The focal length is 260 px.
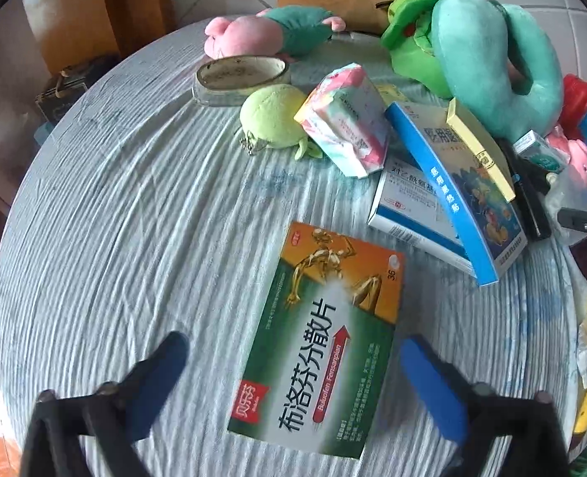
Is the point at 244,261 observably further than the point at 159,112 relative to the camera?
No

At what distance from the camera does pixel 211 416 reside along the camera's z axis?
5.07 inches

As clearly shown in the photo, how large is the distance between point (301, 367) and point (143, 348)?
0.109 metres

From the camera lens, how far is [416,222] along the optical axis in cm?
18.0

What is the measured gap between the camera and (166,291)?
0.532ft

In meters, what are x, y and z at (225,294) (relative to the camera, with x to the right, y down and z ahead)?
(-0.045, 0.037, 0.165)

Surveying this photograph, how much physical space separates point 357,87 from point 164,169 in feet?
0.581

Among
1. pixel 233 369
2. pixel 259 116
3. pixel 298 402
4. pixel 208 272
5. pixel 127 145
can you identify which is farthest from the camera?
pixel 127 145

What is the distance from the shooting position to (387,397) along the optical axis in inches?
5.55

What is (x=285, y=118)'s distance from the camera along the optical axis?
191 millimetres

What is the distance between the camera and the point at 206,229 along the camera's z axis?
0.185 metres

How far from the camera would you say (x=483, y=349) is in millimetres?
157

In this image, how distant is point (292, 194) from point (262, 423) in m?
0.162

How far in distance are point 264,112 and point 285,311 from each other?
0.152 m

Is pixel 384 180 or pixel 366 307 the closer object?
pixel 366 307

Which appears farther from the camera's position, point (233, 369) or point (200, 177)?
point (200, 177)

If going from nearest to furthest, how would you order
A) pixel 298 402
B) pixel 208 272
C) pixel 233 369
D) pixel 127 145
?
pixel 298 402
pixel 233 369
pixel 208 272
pixel 127 145

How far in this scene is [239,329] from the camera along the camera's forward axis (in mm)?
156

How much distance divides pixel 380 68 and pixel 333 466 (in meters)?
0.477

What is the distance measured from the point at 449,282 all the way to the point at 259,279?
151 mm

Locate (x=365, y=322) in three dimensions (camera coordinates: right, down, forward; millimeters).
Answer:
(43, 49, 142)

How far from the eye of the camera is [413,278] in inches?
7.08

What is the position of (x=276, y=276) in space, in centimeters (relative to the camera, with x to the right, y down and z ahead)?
(-1.0, 2.2, 15.0)
